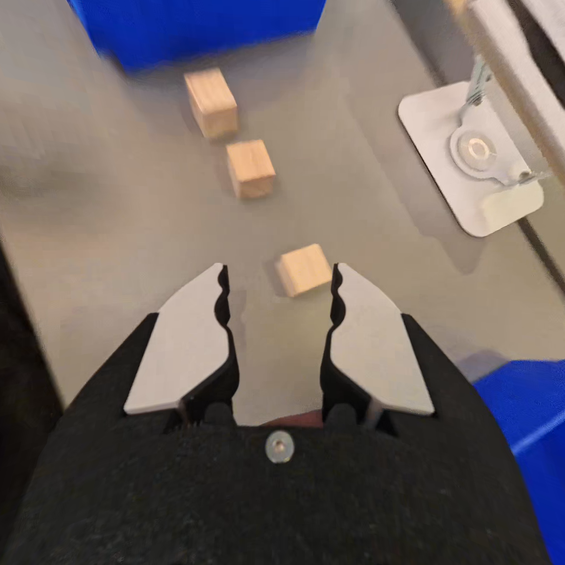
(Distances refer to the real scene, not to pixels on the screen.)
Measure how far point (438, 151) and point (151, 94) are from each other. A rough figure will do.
Around 38 centimeters.
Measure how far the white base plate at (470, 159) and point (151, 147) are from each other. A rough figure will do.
Around 42 centimeters.
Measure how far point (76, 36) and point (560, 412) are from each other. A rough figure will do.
Around 59 centimeters.
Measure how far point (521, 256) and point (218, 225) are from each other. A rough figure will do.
Around 41 centimeters.
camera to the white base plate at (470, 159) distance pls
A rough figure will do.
Around 33 centimeters.
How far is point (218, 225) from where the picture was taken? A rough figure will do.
Around 26 centimeters.
